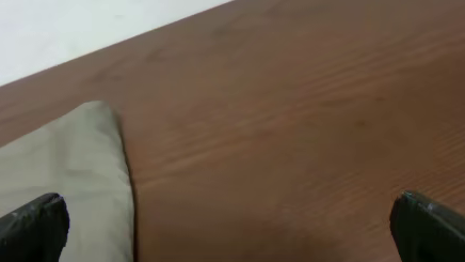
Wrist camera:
From the hand's current position, the cloth near <65, 160> is to the left.
The remaining forward travel before the fingers are even with the cloth near <65, 160> is 198 millimetres.
